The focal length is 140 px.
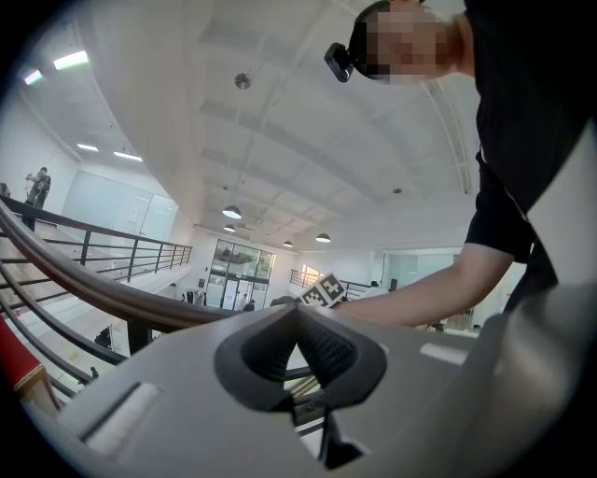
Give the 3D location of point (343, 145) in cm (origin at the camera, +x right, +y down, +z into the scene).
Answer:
(89.5, -188.4, 240.8)

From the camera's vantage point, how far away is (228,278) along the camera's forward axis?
268.80 inches

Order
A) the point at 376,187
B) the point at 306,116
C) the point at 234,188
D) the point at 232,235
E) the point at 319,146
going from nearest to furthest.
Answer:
the point at 306,116 → the point at 319,146 → the point at 376,187 → the point at 234,188 → the point at 232,235

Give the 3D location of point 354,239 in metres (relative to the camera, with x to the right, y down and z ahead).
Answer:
(1.928, -0.032, 4.694)

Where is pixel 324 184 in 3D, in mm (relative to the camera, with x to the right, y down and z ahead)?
(736, -1604, 3836)

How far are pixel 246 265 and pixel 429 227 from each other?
7.718 meters

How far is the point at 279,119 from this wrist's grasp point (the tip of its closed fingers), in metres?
3.032

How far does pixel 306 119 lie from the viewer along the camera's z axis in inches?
80.04

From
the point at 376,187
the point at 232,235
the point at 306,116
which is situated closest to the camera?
the point at 306,116

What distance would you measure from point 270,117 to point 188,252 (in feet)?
21.374

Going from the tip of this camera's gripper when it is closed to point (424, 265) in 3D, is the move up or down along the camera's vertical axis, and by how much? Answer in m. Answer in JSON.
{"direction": "down", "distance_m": 0.827}

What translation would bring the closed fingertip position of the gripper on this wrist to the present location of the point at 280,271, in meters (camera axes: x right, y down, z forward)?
(-0.976, 1.601, 7.301)

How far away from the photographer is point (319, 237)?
14.387 ft

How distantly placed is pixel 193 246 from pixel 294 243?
5172 mm

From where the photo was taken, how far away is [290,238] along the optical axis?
336.03 inches

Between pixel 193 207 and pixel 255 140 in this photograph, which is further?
pixel 193 207

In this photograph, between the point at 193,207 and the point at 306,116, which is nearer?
the point at 306,116

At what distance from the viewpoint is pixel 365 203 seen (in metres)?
4.349

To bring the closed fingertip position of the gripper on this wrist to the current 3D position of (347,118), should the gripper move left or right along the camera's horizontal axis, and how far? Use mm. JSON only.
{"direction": "right", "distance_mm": 799}

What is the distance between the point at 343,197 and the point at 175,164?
179.37 inches

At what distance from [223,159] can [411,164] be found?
4525mm

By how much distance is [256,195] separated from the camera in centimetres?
485.7

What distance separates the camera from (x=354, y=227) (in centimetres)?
473.7

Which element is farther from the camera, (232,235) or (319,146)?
(232,235)

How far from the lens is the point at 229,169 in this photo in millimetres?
3612

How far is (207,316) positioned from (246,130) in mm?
3256

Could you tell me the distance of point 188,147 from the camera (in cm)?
235.7
